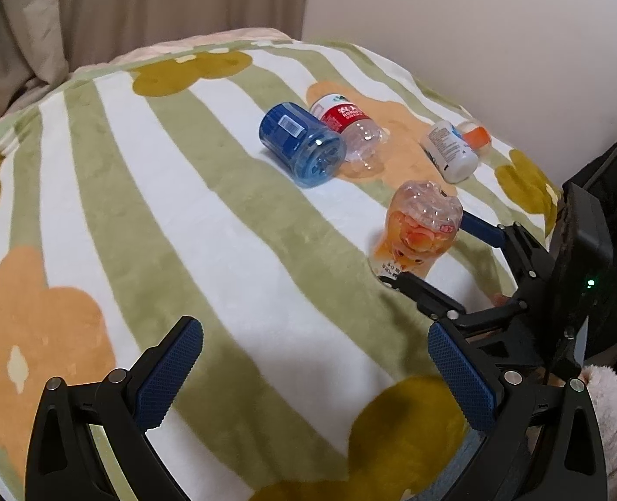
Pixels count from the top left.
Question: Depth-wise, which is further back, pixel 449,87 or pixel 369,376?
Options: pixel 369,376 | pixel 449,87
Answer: pixel 449,87

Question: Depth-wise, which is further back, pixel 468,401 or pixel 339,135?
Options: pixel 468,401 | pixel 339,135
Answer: pixel 339,135

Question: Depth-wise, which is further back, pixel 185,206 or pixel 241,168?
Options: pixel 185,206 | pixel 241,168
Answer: pixel 241,168

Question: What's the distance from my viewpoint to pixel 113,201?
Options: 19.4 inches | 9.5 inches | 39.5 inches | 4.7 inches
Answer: 9.5 inches

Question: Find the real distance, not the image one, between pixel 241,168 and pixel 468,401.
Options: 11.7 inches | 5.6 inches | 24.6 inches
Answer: 11.7 inches

